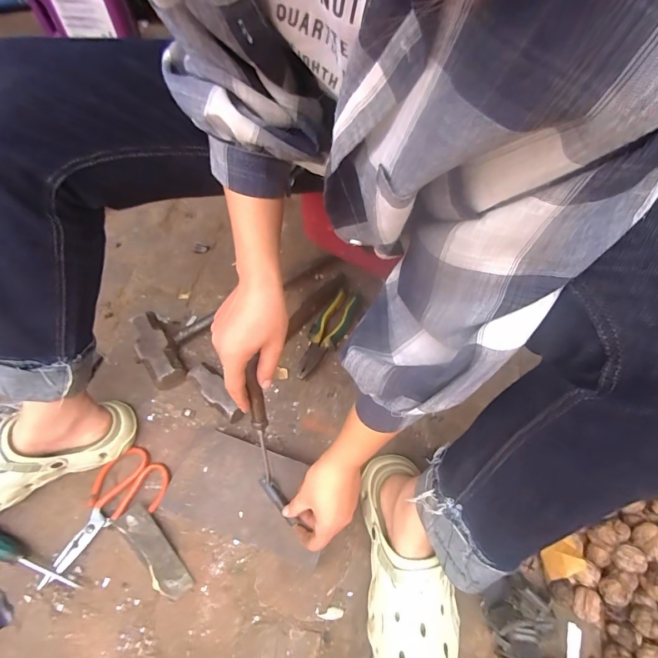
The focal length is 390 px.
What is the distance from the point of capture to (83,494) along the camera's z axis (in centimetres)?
55.8

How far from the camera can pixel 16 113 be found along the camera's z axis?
304 mm

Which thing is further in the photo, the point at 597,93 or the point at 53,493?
the point at 53,493

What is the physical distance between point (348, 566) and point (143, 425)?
37.7cm

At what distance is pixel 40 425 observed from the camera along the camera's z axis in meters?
0.494

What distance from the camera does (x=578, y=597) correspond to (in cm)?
50.3

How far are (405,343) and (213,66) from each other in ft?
0.888

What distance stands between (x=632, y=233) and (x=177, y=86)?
357 mm

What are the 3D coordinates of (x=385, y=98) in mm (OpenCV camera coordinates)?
(30, -122, 208)

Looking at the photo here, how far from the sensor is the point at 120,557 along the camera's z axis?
52.9 cm

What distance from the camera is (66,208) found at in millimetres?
368

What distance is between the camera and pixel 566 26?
136 millimetres

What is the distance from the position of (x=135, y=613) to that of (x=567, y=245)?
2.065 ft

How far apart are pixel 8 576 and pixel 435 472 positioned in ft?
1.852

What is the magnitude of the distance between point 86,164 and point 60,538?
1.623 ft

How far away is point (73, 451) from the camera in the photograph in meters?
0.539

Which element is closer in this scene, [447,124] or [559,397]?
[447,124]

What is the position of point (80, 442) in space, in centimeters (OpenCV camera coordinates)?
(-34.1, 15.6, 53.9)

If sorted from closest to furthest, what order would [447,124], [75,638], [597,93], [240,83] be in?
[597,93] → [447,124] → [240,83] → [75,638]

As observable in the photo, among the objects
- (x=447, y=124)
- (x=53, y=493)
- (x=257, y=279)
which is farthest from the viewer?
(x=53, y=493)

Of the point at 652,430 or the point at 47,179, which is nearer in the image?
the point at 652,430

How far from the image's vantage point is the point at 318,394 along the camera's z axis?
0.650 metres

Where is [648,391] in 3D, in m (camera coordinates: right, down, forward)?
(0.179, 0.035, 0.219)
